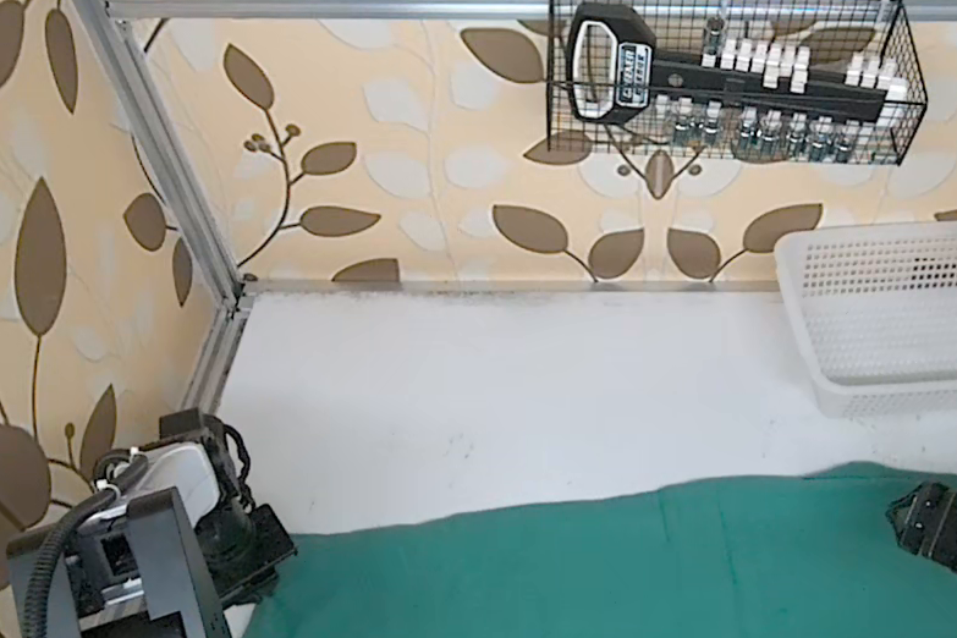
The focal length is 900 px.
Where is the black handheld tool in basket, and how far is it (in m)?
(617, 69), 0.861 m
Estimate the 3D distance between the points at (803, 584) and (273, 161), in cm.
80.4
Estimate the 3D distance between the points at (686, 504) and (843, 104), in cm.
44.8
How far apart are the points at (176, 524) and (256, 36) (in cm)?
65.5
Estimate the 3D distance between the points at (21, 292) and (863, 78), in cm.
81.2
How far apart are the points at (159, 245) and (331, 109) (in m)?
0.283
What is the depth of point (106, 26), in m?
0.944
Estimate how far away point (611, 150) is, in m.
1.120
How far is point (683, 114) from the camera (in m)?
0.885
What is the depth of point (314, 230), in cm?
119.3
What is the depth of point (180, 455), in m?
0.684
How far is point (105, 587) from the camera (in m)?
0.540
